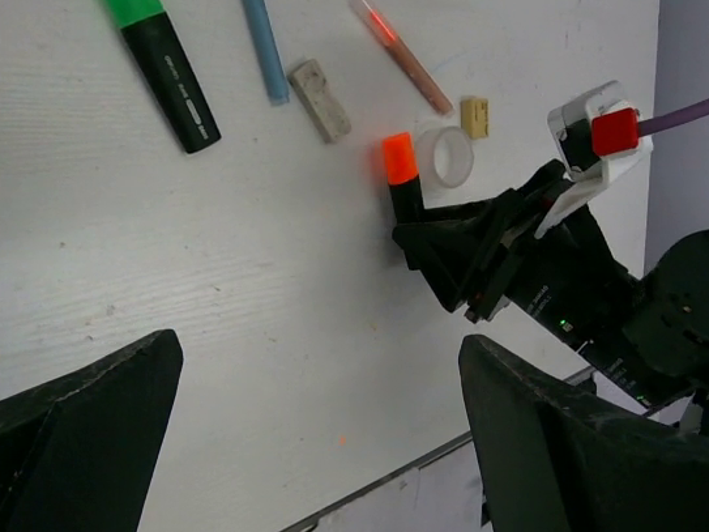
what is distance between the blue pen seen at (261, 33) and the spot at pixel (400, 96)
About 124 mm
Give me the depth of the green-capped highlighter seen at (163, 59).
About 279 mm
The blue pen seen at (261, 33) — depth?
About 319 mm
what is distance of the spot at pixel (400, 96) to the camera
About 400 mm
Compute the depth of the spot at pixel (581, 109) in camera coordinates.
About 256 mm
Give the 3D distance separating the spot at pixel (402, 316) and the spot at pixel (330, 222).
About 110 mm
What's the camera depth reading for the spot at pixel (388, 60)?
About 389 mm
